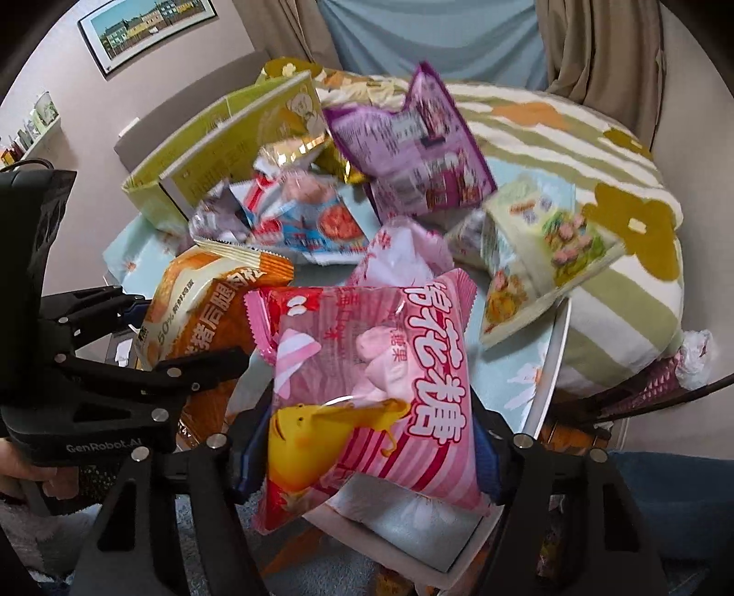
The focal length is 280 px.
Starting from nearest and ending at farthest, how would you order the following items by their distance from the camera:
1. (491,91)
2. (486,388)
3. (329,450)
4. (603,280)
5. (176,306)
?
(329,450)
(176,306)
(486,388)
(603,280)
(491,91)

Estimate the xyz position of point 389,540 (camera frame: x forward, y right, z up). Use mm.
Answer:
(130, 13, -139)

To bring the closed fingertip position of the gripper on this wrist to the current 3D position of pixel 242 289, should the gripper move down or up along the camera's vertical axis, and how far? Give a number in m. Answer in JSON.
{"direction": "up", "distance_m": 0.048}

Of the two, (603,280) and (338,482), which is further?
(603,280)

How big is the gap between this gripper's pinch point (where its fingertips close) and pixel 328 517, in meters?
0.09

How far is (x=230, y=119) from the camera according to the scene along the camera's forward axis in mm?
260

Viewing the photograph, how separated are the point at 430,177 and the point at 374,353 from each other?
15.2 cm

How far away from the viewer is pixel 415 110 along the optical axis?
0.16 metres

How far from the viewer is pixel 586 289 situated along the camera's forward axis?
372 mm

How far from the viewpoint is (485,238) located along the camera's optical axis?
0.16 metres

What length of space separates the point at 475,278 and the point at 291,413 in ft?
0.59

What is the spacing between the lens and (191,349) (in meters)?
0.12

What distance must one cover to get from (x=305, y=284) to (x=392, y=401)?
0.19 m

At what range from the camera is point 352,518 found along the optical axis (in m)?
0.14

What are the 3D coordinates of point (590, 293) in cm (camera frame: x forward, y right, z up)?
(36.8, 37.9, 3.4)

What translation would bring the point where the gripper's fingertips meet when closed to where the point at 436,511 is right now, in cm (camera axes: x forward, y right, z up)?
(0.4, 4.0, -8.1)

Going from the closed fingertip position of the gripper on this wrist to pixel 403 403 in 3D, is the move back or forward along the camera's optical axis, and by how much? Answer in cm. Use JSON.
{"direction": "back", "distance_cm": 4.9}

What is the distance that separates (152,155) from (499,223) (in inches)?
22.46

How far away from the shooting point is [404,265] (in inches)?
6.17

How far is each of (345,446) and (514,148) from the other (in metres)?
0.78

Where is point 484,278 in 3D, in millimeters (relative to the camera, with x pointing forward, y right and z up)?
(206, 92, 27)

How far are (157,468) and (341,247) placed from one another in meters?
0.20

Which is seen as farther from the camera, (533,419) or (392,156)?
(392,156)

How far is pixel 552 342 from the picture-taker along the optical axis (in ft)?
0.51

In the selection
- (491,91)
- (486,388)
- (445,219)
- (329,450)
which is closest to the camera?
(329,450)

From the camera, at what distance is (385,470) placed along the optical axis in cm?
7.7

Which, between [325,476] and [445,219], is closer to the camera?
[325,476]
